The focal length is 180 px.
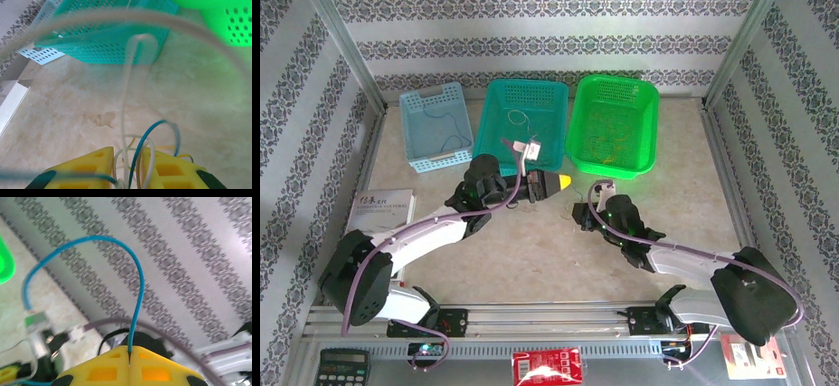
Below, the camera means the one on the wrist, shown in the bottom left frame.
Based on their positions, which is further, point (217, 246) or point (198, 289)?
point (198, 289)

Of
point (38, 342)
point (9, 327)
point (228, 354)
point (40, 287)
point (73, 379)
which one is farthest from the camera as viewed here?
point (40, 287)

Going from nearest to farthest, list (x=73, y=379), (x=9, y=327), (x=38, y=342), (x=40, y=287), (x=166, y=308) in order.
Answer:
1. (x=73, y=379)
2. (x=38, y=342)
3. (x=9, y=327)
4. (x=40, y=287)
5. (x=166, y=308)

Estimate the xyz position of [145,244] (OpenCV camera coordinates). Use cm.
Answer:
(6.6, -16.2, 62.4)

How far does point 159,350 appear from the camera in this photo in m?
0.226

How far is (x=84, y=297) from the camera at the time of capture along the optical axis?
2.324ft

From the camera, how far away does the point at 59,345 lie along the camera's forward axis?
0.197m

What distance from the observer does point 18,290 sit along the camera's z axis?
462mm

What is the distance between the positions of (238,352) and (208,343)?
16.66 inches

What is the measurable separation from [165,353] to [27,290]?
0.411 meters

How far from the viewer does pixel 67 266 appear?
2.226 ft

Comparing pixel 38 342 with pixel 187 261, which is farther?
pixel 187 261

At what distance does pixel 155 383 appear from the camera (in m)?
0.060

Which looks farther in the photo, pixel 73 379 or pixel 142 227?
pixel 142 227

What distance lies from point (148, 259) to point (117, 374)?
595 mm

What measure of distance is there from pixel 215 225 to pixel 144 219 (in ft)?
0.752

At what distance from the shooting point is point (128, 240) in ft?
2.059

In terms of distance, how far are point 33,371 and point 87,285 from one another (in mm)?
498

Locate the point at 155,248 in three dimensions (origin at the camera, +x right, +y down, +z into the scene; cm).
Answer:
(10.1, -14.6, 62.5)

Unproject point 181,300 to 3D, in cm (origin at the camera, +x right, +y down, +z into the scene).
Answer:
(20.4, 3.3, 67.1)

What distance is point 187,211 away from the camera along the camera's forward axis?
22.75 inches

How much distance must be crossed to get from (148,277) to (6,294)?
0.433 metres

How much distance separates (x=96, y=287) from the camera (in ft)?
2.266
